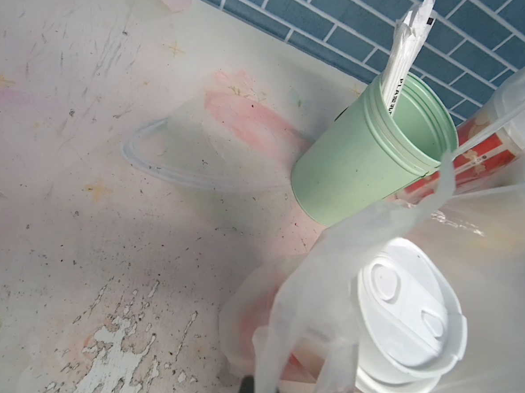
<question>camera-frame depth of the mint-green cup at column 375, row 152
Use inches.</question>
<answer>Roughly 11 inches.</answer>
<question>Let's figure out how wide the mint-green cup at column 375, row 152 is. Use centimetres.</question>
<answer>Probably around 9 centimetres.</answer>
